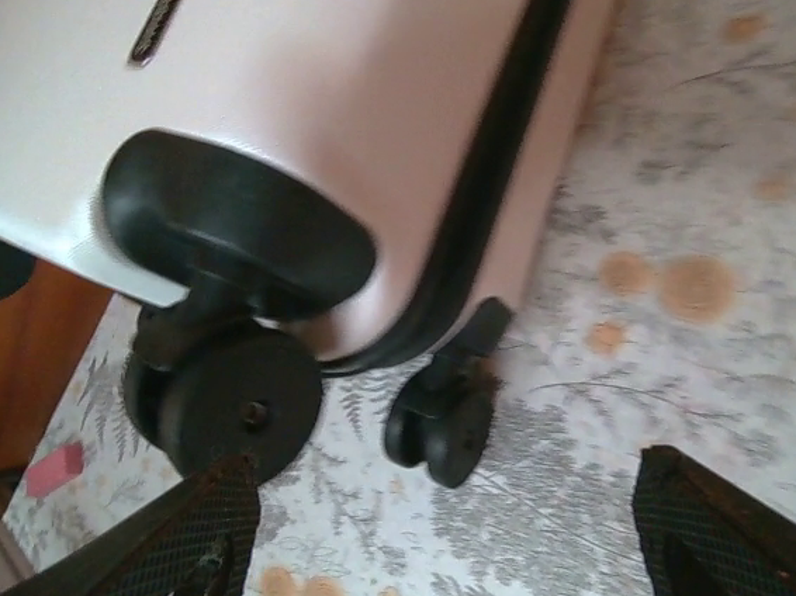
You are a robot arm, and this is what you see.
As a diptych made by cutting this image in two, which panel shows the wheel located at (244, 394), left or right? left
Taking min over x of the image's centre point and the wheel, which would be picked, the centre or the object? the object
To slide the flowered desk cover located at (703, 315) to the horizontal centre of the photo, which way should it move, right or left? left
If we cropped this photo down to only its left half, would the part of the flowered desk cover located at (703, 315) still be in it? no
